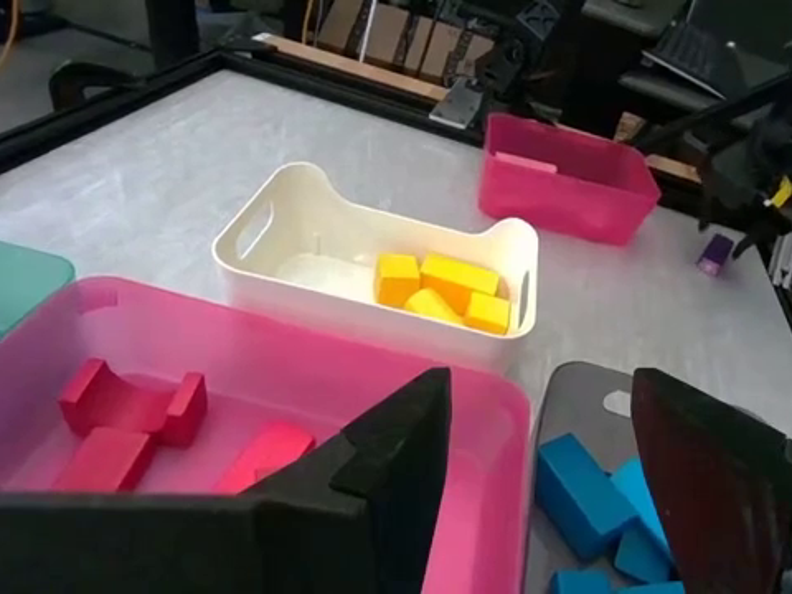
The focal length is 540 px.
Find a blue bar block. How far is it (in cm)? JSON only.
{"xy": [583, 504], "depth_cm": 30.0}
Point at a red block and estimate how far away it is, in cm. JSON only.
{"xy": [106, 467], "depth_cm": 26.1}
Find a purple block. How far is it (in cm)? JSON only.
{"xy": [720, 248], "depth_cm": 60.8}
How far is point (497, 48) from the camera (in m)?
0.632
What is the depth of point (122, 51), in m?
2.602
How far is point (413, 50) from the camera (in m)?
3.313
